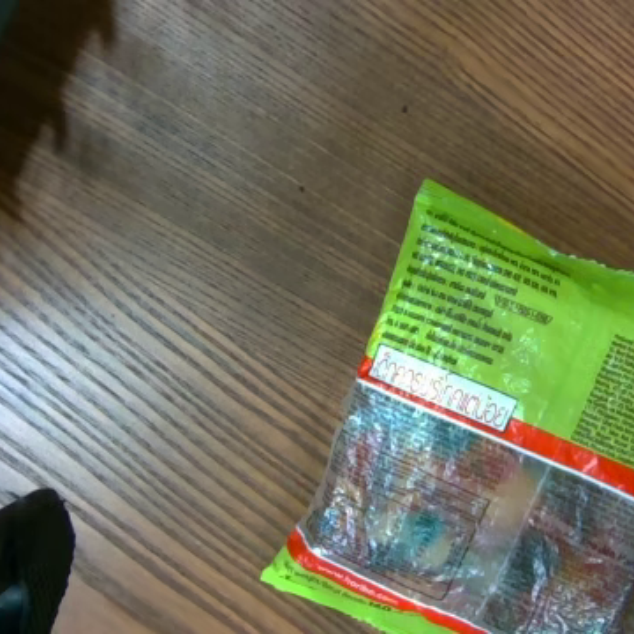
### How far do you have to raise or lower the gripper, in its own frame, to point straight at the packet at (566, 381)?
In the gripper frame, the vertical correction needed to align with the packet at (566, 381) is 30 mm down.

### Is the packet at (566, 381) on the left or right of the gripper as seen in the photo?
Aligning the TCP with the packet at (566, 381) requires a shift to the right.

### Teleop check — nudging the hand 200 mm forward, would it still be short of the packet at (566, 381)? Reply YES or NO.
NO

